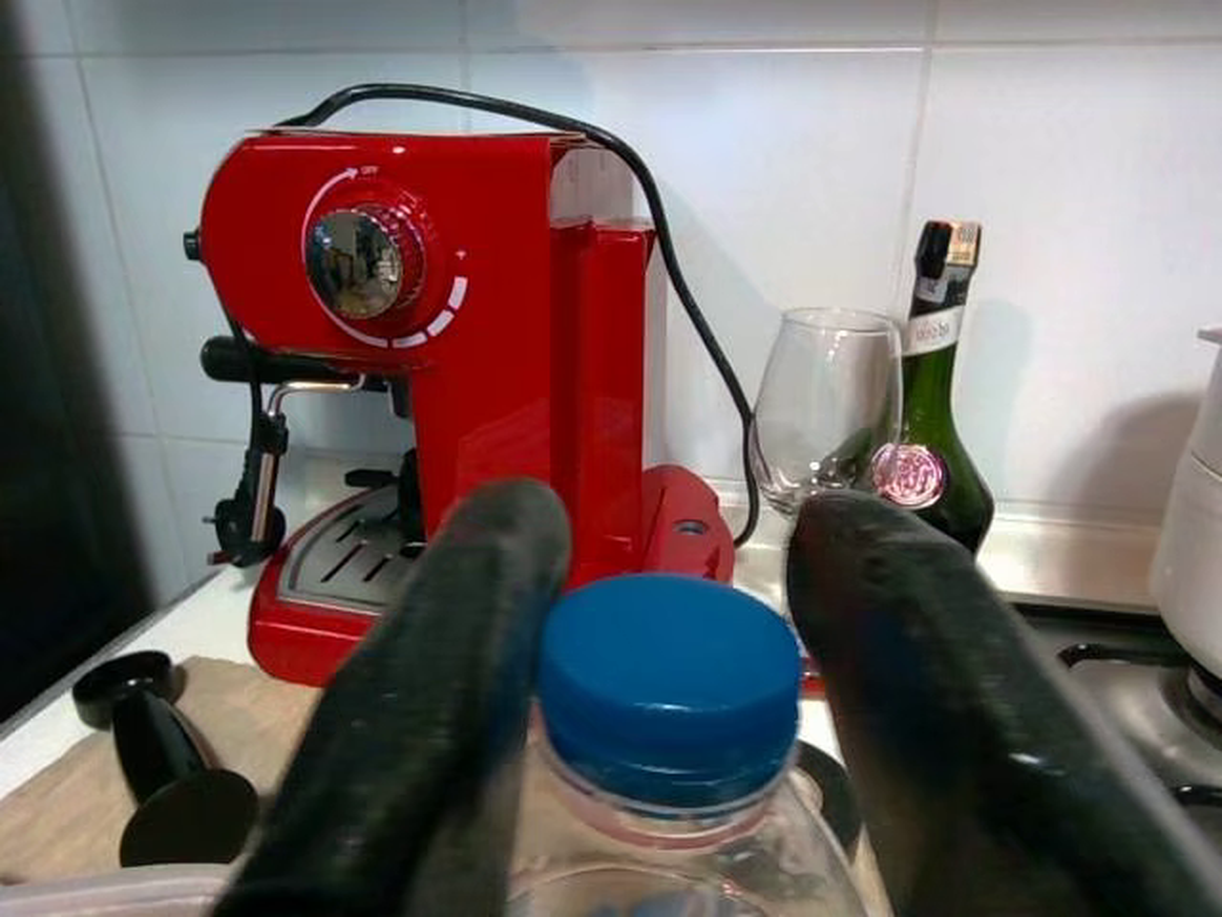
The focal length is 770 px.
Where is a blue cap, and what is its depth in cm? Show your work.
Pixel: (669, 673)
Edge pixels: (538, 683), (798, 698)
Apparent span = √((798 - 538)² + (698 - 683)²) = 260 px
Physical span ≈ 2.7 cm
Depth = focal length · physical span / apparent span = 770 · 2.7 / 260 = 8.0 cm
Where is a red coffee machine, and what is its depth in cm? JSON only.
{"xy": [478, 277], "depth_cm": 32.3}
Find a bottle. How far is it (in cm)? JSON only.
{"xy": [663, 810], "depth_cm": 7.8}
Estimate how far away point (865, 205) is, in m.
0.479
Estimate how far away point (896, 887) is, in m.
0.072
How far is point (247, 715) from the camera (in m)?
0.387
